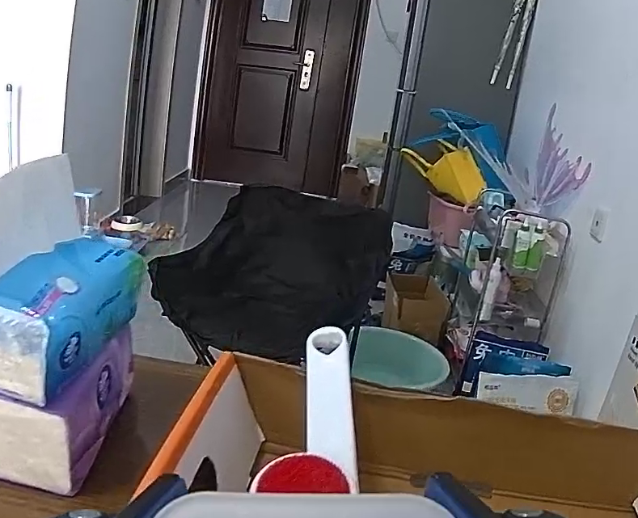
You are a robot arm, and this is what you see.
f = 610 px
Distance, the surface at 527,15 to the surface at 296,208?
Estimated: 1.74 meters.
What is the distance between the camera and the surface at 488,63?
Estimated at 2.71 meters.
I need to know which of the surface at 296,208 and the surface at 527,15 is farther from the camera.
The surface at 527,15 sits farther back.
What's the straight distance from the surface at 488,63 over to the surface at 521,129?
Just about 0.38 meters.
the surface at 170,251 or the surface at 360,180 nearer to camera
That would be the surface at 170,251.
